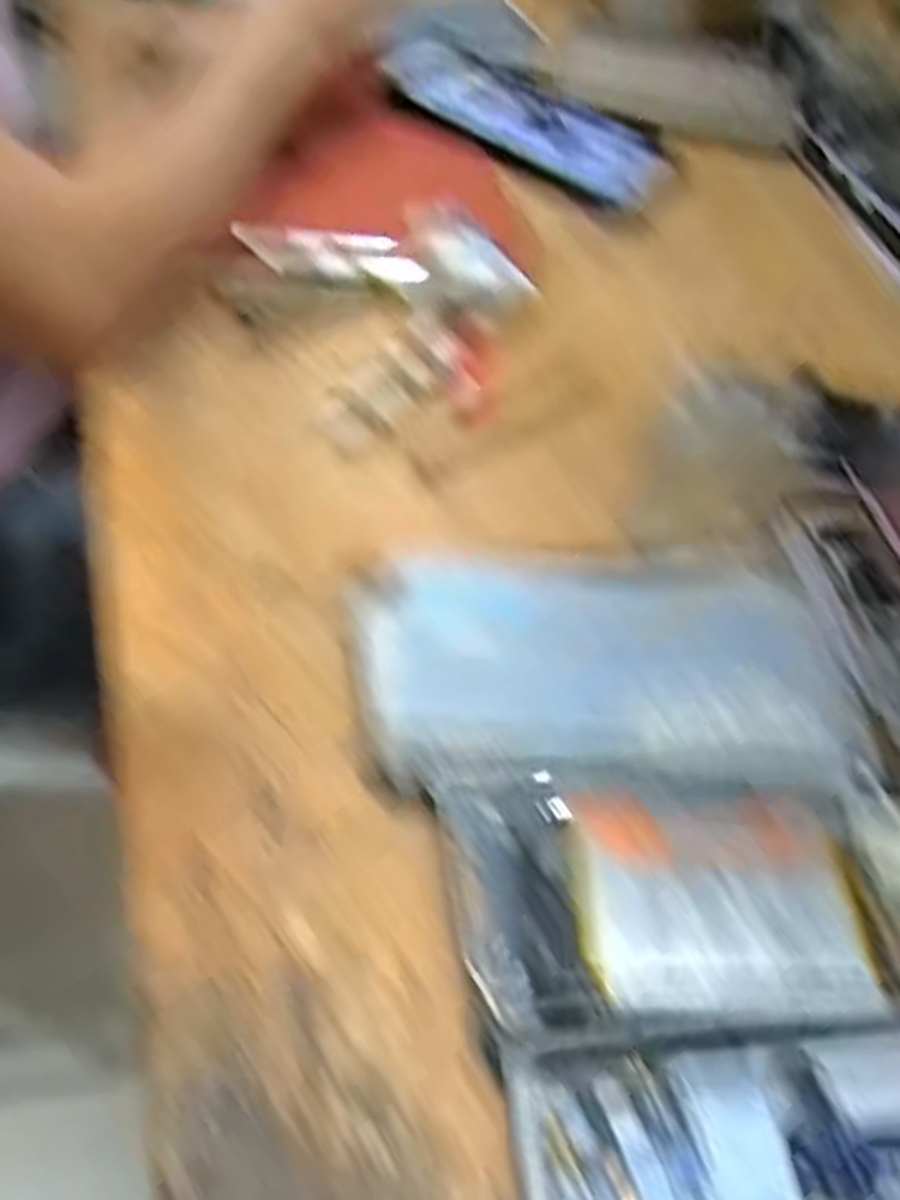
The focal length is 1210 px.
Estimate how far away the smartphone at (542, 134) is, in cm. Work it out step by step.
Opposite edges: (387, 52), (659, 188)
Actual span across the line of sight: about 19.3 cm
Span in the image = sqrt((659 - 387)^2 + (188 - 52)^2) = 304 px
Depth = focal length * actual span / span in the image = 1210 * 19.3 / 304 = 76.8 cm
